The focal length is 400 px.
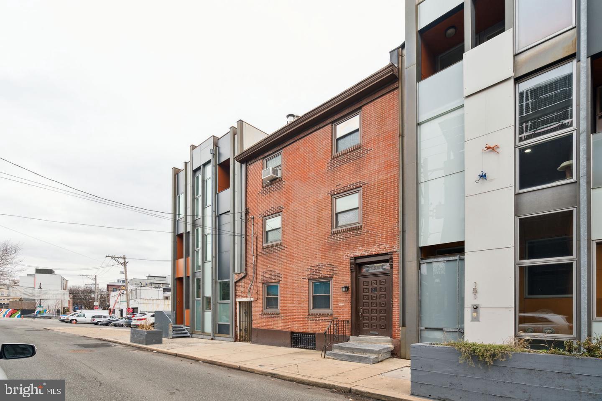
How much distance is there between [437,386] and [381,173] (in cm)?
711

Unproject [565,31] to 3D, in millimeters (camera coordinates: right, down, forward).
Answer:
(5760, -3699, 8758)

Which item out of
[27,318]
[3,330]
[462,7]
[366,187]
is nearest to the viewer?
[462,7]

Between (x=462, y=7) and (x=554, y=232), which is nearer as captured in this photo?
(x=554, y=232)

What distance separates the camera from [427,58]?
1247 centimetres

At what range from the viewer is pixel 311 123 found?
15.8m

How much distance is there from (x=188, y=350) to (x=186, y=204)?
10707mm

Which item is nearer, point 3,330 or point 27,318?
point 3,330

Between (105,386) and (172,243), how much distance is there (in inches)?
661

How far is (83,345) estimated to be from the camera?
17.8 m

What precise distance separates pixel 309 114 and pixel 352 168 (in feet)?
10.3

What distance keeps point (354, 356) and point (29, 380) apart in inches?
302

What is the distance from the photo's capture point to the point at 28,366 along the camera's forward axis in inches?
432

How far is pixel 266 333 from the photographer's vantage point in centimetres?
1650

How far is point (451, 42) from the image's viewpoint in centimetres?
1228

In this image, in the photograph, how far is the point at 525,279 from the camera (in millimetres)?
8797

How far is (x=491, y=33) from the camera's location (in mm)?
11227

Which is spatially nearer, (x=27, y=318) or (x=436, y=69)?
(x=436, y=69)

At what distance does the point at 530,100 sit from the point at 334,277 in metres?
8.01

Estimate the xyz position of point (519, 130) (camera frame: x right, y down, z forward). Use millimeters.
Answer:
(5093, -1633, 9359)

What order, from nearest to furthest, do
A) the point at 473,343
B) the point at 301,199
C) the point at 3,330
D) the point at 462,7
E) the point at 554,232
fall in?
the point at 473,343, the point at 554,232, the point at 462,7, the point at 301,199, the point at 3,330

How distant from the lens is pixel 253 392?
8.12 meters

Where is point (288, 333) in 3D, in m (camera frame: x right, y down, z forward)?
(-0.49, 5.10, 15.41)
